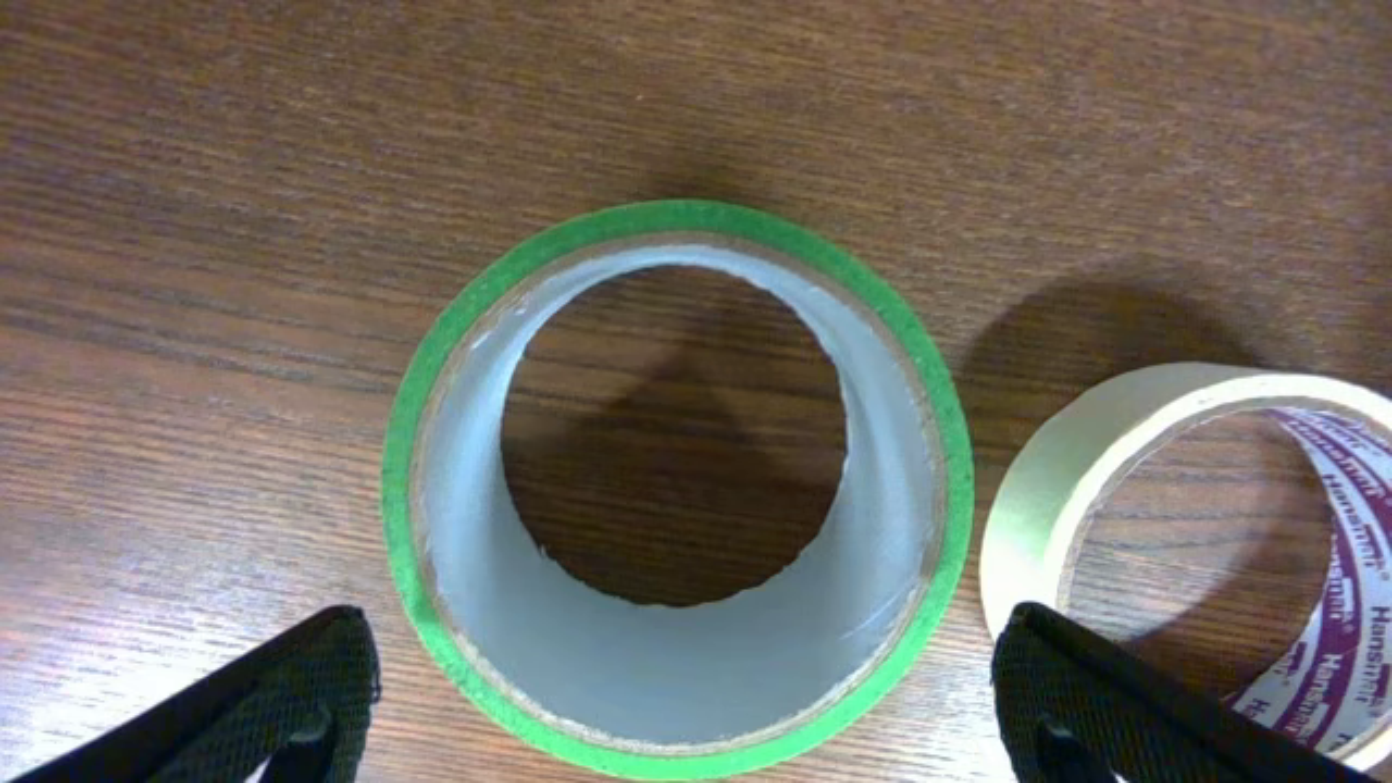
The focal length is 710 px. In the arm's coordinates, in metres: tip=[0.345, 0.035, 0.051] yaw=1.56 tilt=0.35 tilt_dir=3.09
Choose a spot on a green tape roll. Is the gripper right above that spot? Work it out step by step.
Green tape roll: at (655, 692)
Spot straight below the gripper: (690, 516)
Gap right in the picture ~ -0.006 m
Gap up in the picture ~ -0.022 m
Picture right, in the arm's axes = (cos(yaw), sin(yaw)) = (cos(1.56), sin(1.56)) = (0.011, 1.000)
Picture up, in the arm's axes = (-sin(yaw), cos(yaw)) = (-1.000, 0.011)
Move = gap right * picture right + gap up * picture up = -0.006 * (0.011, 1.000) + (-0.022) * (-1.000, 0.011) = (0.022, -0.006) m
Target = tip + move = (0.345, 0.035) + (0.022, -0.006) = (0.367, 0.029) m
Distance to move = sqrt(0.022**2 + (-0.006)**2) = 0.023 m
Lined up (within 0.02 m)? 0.023 >= 0.02, so no
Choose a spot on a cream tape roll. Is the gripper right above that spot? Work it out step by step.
Cream tape roll: at (1316, 697)
Spot straight below the gripper: (690, 516)
Gap right in the picture ~ 0.138 m
Gap up in the picture ~ -0.038 m
Picture right, in the arm's axes = (cos(yaw), sin(yaw)) = (cos(1.56), sin(1.56)) = (0.011, 1.000)
Picture up, in the arm's axes = (-sin(yaw), cos(yaw)) = (-1.000, 0.011)
Move = gap right * picture right + gap up * picture up = 0.138 * (0.011, 1.000) + (-0.038) * (-1.000, 0.011) = (0.040, 0.138) m
Target = tip + move = (0.345, 0.035) + (0.040, 0.138) = (0.385, 0.173) m
Distance to move = sqrt(0.040**2 + 0.138**2) = 0.144 m
Lined up (within 0.02 m)? 0.144 >= 0.02, so no
